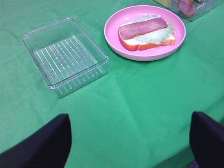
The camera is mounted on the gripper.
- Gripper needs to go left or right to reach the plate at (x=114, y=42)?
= left
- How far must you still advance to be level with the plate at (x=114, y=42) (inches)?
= 16.5
